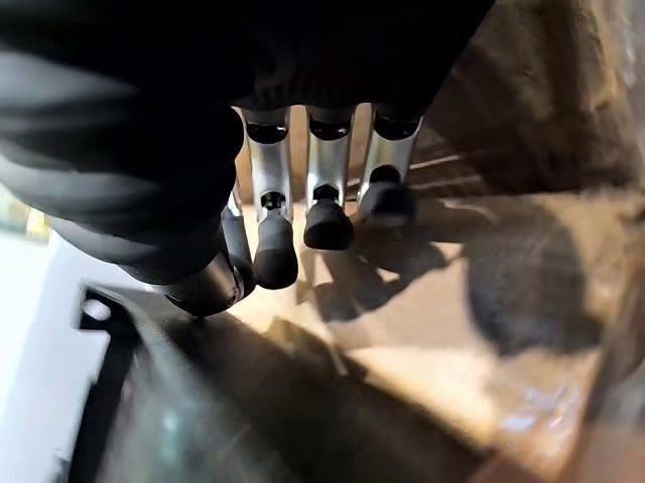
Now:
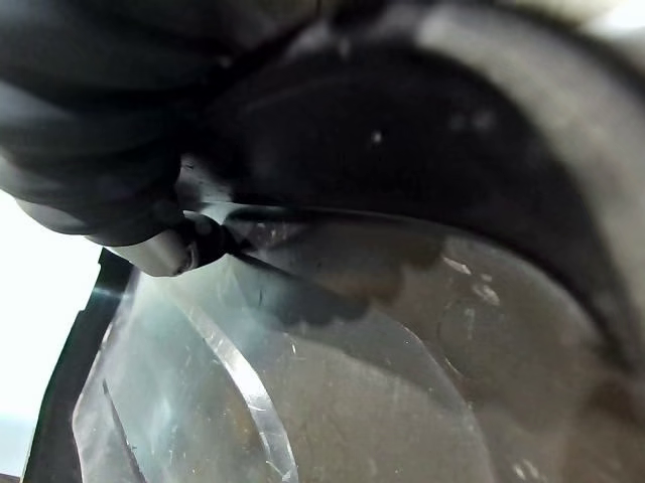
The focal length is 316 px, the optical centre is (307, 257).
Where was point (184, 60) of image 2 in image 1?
on the gripper
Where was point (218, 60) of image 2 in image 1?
on the gripper
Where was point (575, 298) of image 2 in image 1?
on the gripper
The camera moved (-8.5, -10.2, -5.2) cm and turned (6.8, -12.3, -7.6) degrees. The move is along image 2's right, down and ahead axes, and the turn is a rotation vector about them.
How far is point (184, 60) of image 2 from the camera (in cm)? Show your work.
Same point in image 1: it moves with the camera, so can't triangulate
Depth ≈ 6.2 cm
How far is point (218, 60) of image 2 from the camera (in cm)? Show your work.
Same point in image 1: it moves with the camera, so can't triangulate
Depth ≈ 6.6 cm
